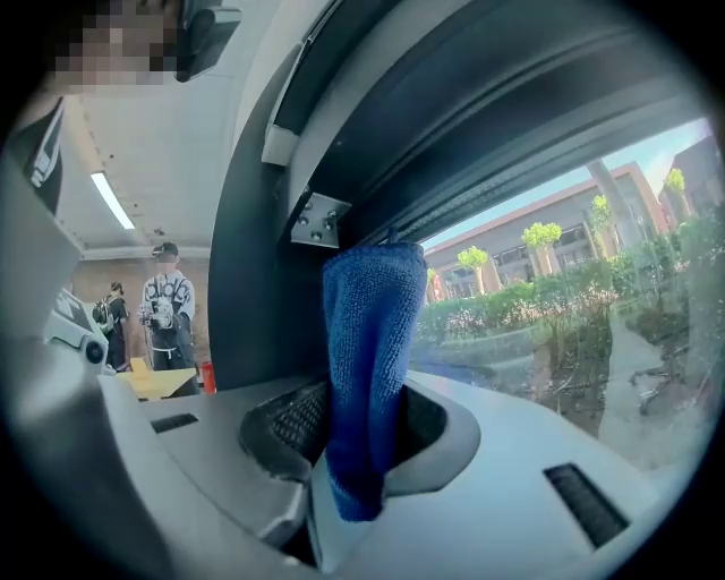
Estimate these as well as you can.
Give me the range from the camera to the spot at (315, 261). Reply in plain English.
Along the camera's viewing axis, the spot at (315, 261) is 15.2 cm out.
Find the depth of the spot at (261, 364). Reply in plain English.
In camera coordinates, the spot at (261, 364) has a depth of 11.4 cm.
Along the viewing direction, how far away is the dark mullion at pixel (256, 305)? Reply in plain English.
The range from the camera to the dark mullion at pixel (256, 305) is 11.4 cm.
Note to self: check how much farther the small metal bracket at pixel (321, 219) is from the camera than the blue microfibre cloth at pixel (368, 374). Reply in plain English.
The small metal bracket at pixel (321, 219) sits deeper in the scene than the blue microfibre cloth at pixel (368, 374), by 7.2 cm.
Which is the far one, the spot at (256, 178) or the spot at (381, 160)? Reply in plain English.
For the spot at (256, 178) versus the spot at (381, 160), the deeper object is the spot at (256, 178).
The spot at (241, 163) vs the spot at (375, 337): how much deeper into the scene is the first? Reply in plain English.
The range offset of the spot at (241, 163) beyond the spot at (375, 337) is 3.9 cm.
